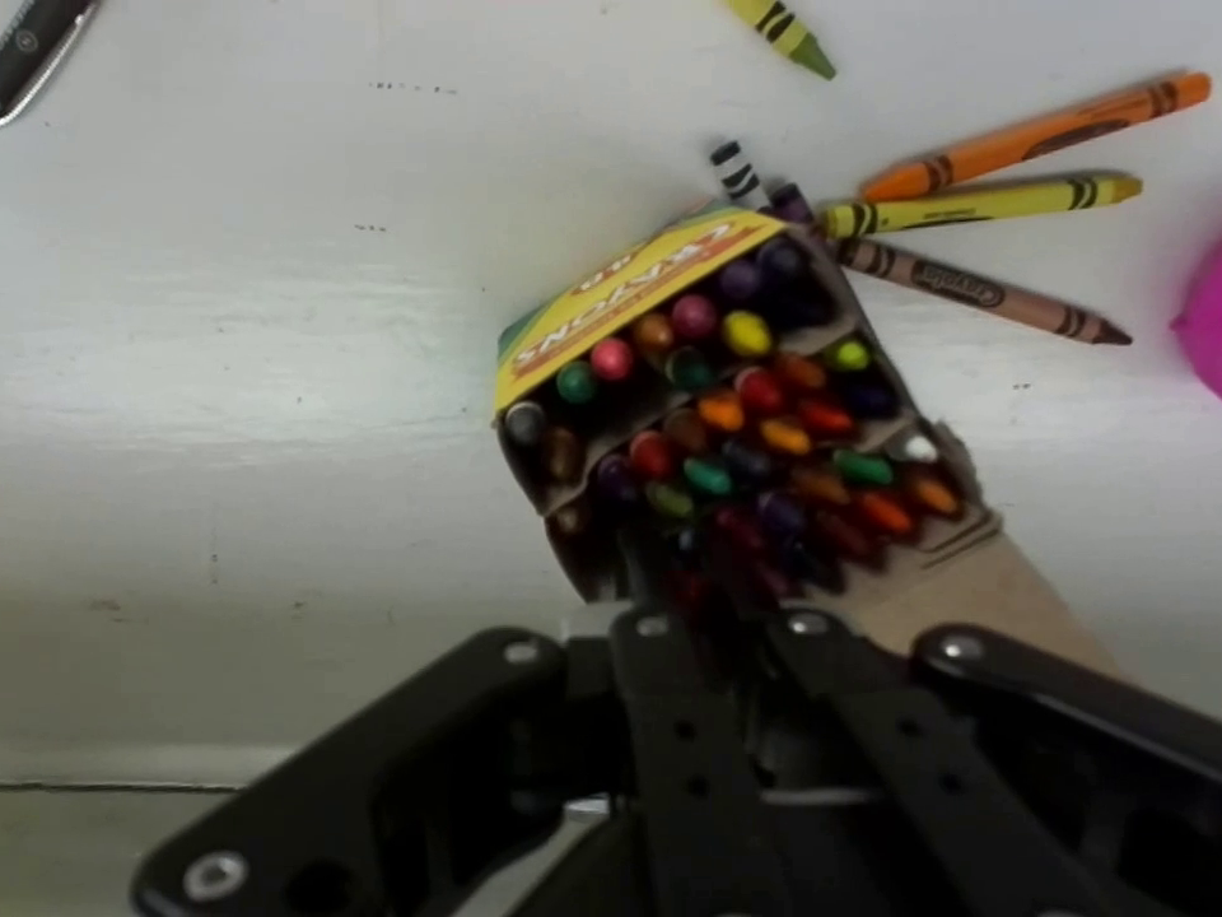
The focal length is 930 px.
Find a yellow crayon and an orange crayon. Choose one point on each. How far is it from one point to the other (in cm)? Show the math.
Yellow crayon: at (987, 206), depth ≈ 25.8 cm
Orange crayon: at (1041, 134), depth ≈ 25.3 cm
Offset across the image ≈ 2.2 cm
Depth offset = 25.8 − 25.3 = 0.5 cm
Total distance = √(offset across the image² + depth offset²) = √(2.2² + 0.5²) = 2.3 cm
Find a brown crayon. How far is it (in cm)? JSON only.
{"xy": [987, 294], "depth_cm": 26.7}
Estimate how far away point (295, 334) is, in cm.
28.0
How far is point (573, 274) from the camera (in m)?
0.273
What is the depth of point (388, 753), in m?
0.100
